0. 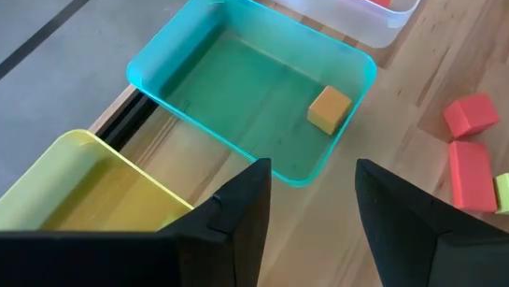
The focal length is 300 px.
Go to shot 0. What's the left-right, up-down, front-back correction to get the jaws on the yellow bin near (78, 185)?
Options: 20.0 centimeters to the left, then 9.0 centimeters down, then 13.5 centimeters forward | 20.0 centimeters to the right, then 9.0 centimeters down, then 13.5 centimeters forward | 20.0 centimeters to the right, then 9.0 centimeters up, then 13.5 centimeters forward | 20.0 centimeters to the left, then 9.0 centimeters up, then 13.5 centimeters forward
20.0 centimeters to the left, then 9.0 centimeters down, then 13.5 centimeters forward
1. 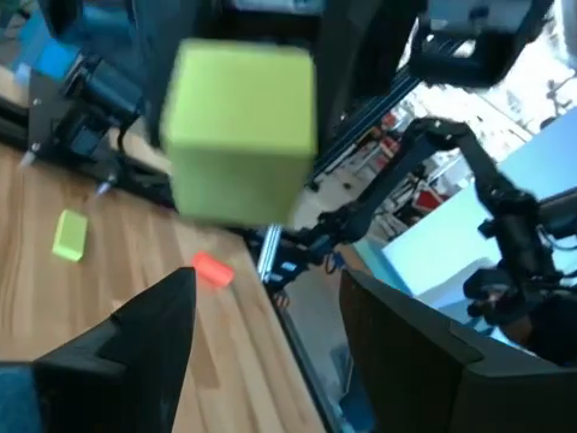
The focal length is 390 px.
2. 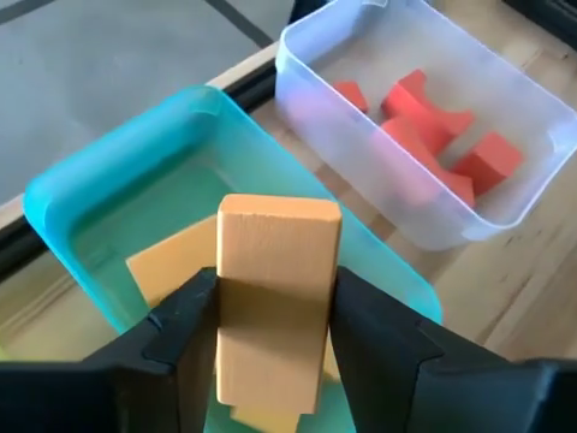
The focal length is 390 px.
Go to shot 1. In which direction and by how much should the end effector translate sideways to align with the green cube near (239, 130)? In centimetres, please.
1.0 centimeters to the left
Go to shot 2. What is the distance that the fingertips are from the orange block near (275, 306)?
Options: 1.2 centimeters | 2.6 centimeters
1.2 centimeters
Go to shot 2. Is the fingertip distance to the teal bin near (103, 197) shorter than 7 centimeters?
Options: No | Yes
No
